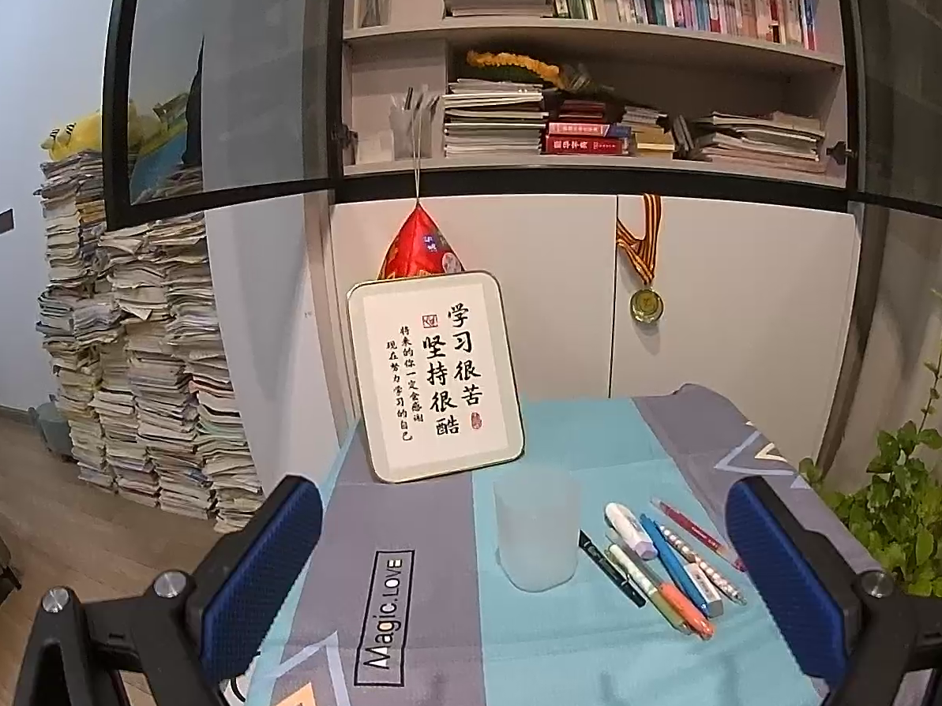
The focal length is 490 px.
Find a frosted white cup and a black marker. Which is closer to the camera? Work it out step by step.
Frosted white cup: at (538, 523), depth ≈ 36.2 cm
Black marker: at (599, 558), depth ≈ 42.5 cm
Compare the depths: 36.2 < 42.5
Answer: frosted white cup
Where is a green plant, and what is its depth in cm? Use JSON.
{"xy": [924, 519], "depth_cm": 54.2}
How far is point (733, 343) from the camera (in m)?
0.897
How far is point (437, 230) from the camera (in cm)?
78.1
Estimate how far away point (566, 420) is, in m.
0.687
